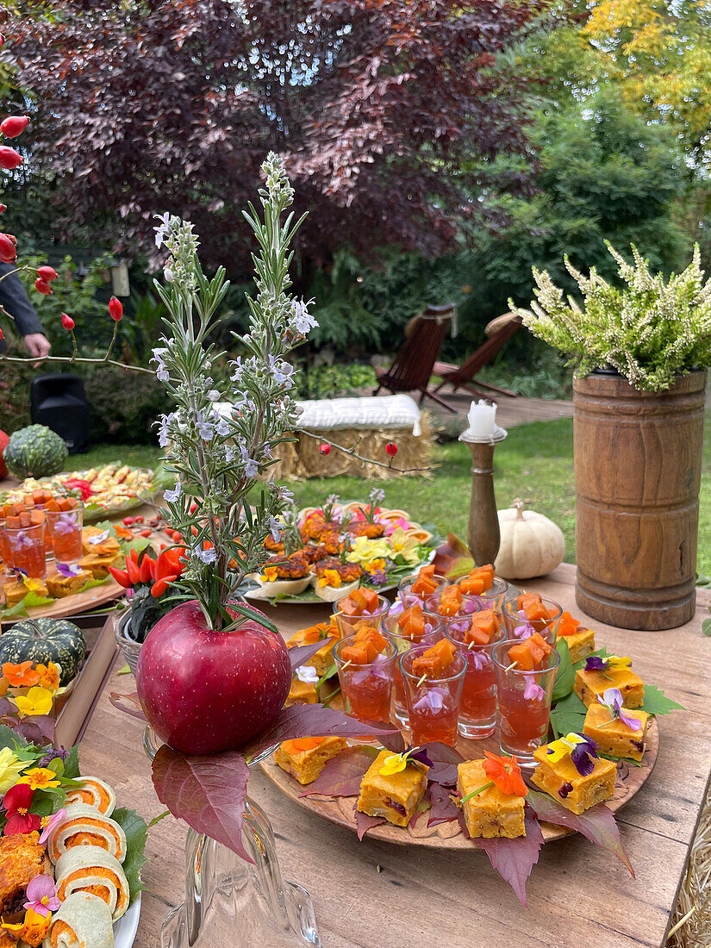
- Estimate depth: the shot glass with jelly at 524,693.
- 76.0 centimeters
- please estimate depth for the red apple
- 56.7 centimeters
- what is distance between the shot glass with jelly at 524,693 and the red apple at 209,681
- 28.3 centimeters
